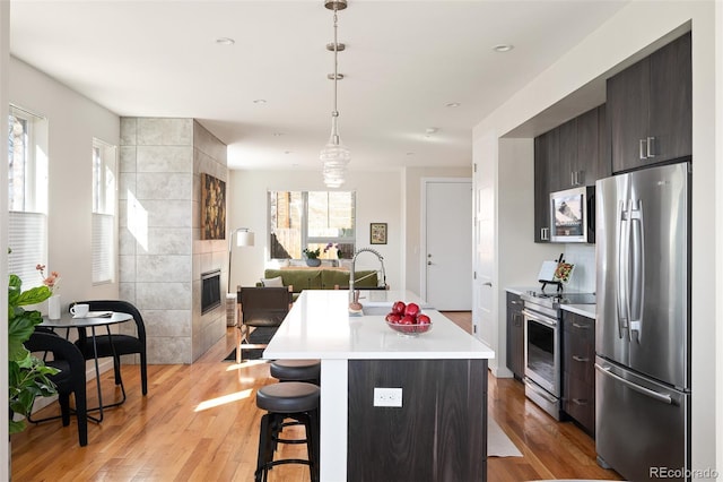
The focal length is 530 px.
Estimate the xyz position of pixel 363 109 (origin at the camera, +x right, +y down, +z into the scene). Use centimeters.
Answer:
(2, -128, 516)

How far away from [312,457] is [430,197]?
6.98m

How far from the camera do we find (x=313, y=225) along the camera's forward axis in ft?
32.9

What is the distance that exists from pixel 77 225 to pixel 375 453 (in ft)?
11.9

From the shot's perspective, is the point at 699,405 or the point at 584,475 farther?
the point at 584,475

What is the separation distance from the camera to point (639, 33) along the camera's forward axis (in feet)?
8.75

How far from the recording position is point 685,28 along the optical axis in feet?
7.79

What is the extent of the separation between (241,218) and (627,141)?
7886 mm

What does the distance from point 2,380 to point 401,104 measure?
165 inches

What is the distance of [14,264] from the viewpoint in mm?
3814

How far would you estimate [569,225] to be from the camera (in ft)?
14.1

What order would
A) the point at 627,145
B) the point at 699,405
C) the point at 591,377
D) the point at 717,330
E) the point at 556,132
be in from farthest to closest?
the point at 556,132
the point at 591,377
the point at 627,145
the point at 699,405
the point at 717,330

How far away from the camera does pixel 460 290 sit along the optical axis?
30.1ft

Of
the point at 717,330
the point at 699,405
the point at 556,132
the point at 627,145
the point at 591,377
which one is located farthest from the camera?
the point at 556,132

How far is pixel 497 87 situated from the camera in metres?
4.38

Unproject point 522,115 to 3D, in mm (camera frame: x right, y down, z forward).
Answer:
(1343, -1041, 4438)

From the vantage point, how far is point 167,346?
18.4ft

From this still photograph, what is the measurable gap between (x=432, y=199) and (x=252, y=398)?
18.1ft

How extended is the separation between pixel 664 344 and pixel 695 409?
296 millimetres

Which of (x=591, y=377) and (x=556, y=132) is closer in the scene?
(x=591, y=377)

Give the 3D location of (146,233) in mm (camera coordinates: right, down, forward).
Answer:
(-2259, -77, 5586)

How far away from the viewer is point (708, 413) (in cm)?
221

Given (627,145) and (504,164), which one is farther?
(504,164)
